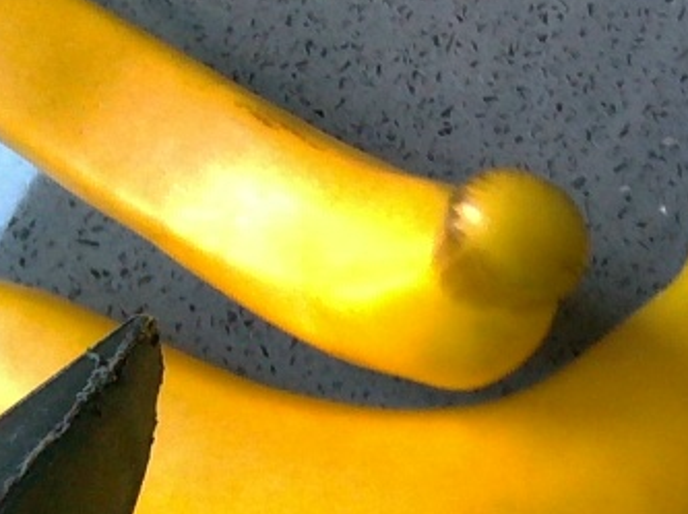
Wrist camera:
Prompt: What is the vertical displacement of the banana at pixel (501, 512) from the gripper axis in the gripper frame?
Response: Approximately 4.9 centimetres down.

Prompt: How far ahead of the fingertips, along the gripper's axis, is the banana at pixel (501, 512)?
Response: Approximately 1.2 centimetres.

